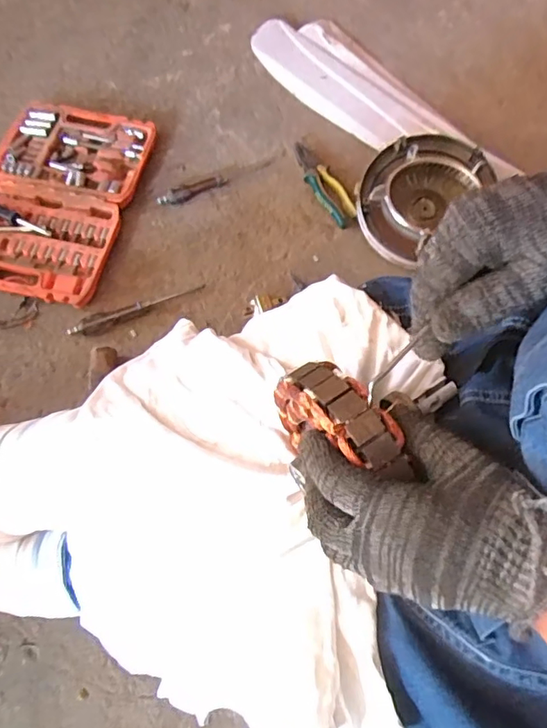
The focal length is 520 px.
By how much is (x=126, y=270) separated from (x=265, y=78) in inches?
19.63

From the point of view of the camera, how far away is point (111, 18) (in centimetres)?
100.8

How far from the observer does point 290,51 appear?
1009 mm

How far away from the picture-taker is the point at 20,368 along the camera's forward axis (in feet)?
2.452

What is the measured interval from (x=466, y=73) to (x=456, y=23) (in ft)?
0.545

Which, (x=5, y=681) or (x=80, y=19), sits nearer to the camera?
(x=5, y=681)

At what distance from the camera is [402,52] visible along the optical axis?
3.461 feet

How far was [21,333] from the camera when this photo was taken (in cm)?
76.5

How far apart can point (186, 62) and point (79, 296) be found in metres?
0.528

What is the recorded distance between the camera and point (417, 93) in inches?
39.09

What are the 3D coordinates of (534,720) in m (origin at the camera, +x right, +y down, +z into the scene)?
(0.154, 0.211, 0.306)

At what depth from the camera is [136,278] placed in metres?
0.820

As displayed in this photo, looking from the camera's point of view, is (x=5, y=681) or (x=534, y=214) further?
(x=5, y=681)

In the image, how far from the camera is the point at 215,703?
1.235ft

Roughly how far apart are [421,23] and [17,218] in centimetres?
90.9

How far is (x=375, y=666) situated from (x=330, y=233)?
692 millimetres

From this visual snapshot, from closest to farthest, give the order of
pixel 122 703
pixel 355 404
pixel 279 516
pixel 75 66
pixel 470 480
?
pixel 470 480
pixel 355 404
pixel 279 516
pixel 122 703
pixel 75 66

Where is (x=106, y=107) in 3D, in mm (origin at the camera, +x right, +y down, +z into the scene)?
(-301, -463, 936)

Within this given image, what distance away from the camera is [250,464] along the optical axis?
15.87 inches

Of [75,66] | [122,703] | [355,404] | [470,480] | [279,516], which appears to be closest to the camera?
[470,480]

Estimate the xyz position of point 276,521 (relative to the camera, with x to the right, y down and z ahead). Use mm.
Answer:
(2, 123, 403)

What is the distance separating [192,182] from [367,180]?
0.961 ft

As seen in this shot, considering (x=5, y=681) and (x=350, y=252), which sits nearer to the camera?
(x=5, y=681)
